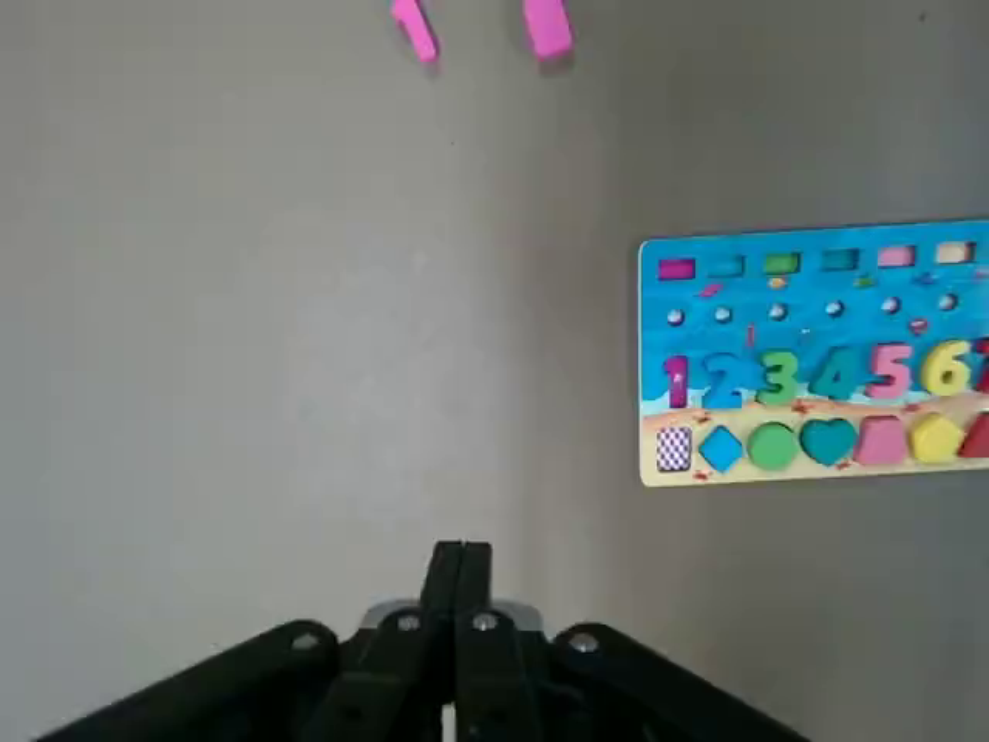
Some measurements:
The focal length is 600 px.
**Question:** If I poke the left side of the blue diamond, as seen in the image, does it move closer to the pink block seen at (881, 447)?
**Answer:** yes

**Question:** Would it be false to say the blue diamond is to the right of the pink block seen at (881, 447) from the camera's view?
**Answer:** yes

**Question:** Which side of centre, left or right, is the only one the teal heart is present in?
**Answer:** right

